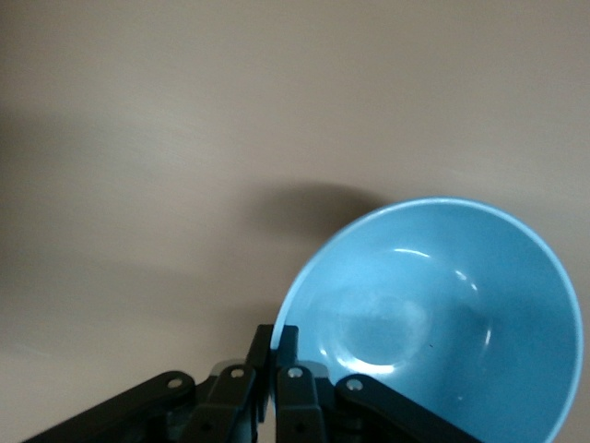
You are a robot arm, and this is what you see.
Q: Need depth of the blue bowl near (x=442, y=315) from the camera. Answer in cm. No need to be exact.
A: ~18cm
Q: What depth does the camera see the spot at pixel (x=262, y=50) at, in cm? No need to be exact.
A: ~18cm
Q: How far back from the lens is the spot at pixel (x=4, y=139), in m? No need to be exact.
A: ~0.19m
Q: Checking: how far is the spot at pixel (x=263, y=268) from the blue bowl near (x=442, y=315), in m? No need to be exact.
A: ~0.10m
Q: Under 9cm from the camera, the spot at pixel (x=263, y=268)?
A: Nope
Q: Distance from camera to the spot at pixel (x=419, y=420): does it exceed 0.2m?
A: Nope
